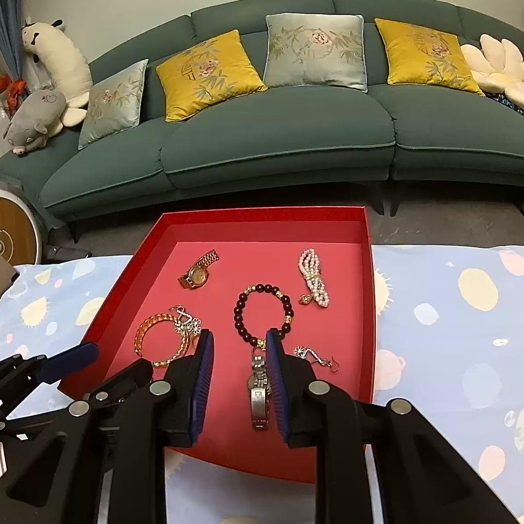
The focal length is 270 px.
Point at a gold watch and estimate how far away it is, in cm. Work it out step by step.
Location: (198, 270)
Endpoints: (184, 287), (218, 255)
Apparent size = √((218 - 184)² + (287 - 255)²) = 47 px
Real size ≈ 5.5 cm
Distance from the camera = focal length × real size / apparent size = 270 × 5.5 / 47 = 31.6 cm
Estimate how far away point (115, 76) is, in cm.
103.7
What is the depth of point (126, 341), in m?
0.265
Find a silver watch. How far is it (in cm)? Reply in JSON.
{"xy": [259, 389], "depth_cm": 18.5}
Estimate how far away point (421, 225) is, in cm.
76.6
